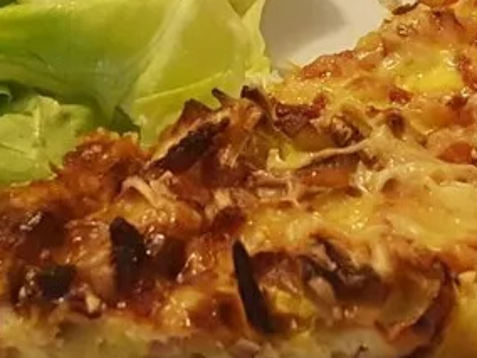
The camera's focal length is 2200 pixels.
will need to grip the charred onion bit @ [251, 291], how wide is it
around 3 mm
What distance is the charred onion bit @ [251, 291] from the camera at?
around 335 mm
